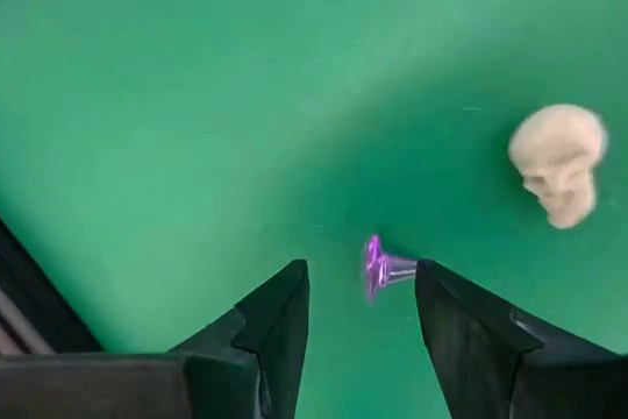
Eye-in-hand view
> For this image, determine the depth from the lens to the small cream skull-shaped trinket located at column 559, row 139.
Roughly 9.4 cm.
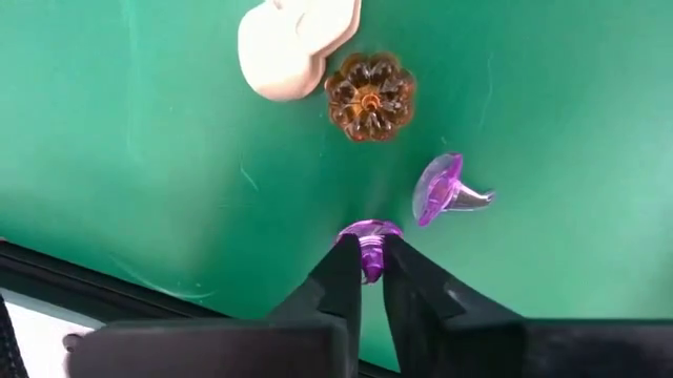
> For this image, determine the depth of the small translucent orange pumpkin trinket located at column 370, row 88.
Roughly 8.7 cm.
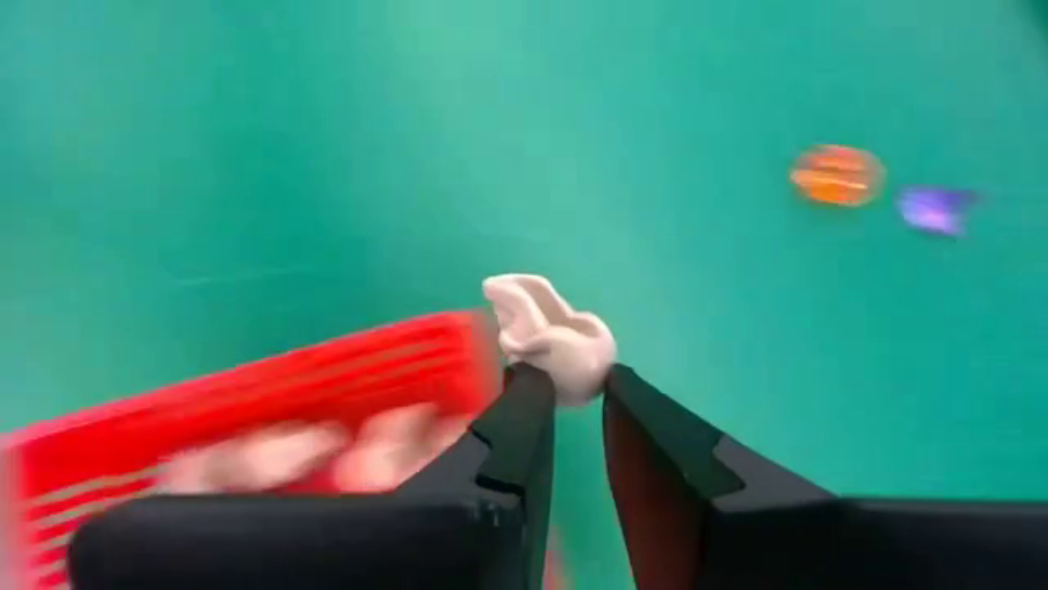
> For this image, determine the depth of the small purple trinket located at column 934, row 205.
Roughly 21.5 cm.
